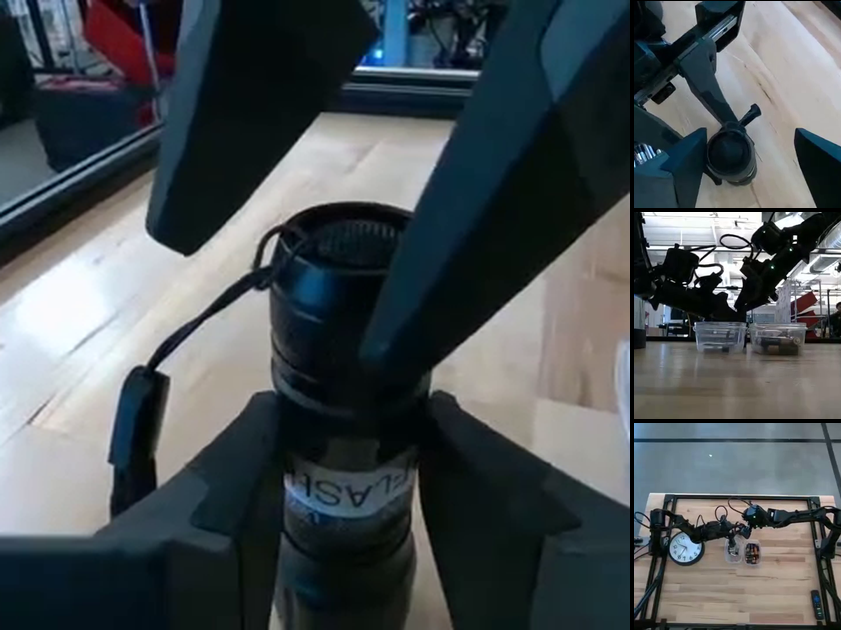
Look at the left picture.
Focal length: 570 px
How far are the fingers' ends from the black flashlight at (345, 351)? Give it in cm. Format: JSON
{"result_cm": 2.7}

